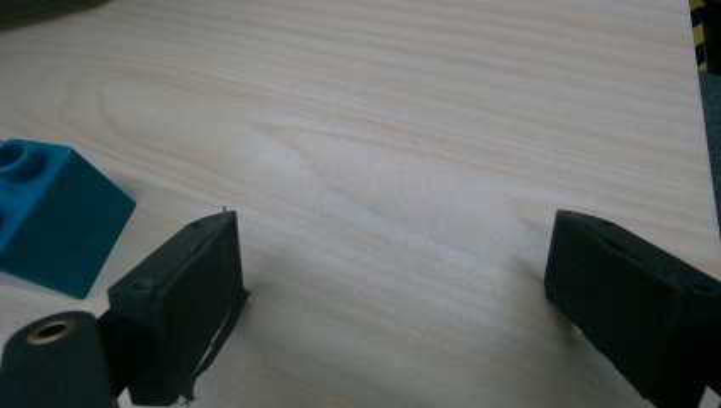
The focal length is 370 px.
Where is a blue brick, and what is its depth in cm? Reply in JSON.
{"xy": [51, 218], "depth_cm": 8.8}
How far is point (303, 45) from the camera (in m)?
0.152
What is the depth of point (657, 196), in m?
0.112
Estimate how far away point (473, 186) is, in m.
0.116
